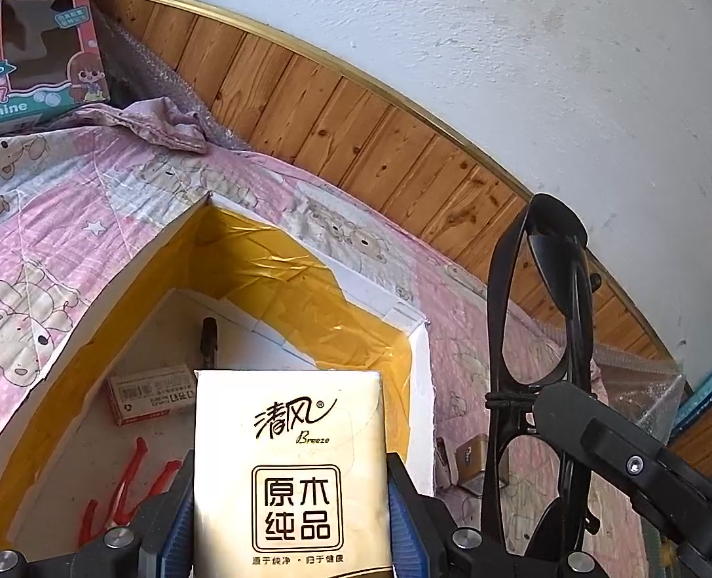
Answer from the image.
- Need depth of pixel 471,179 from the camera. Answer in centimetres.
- 71.4 cm
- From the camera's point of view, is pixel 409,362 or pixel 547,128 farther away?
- pixel 547,128
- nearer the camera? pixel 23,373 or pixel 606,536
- pixel 23,373
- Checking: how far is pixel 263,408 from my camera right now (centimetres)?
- 10.0 cm
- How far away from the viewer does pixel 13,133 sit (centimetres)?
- 36.1 cm
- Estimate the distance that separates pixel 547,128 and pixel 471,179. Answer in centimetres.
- 18.6 cm
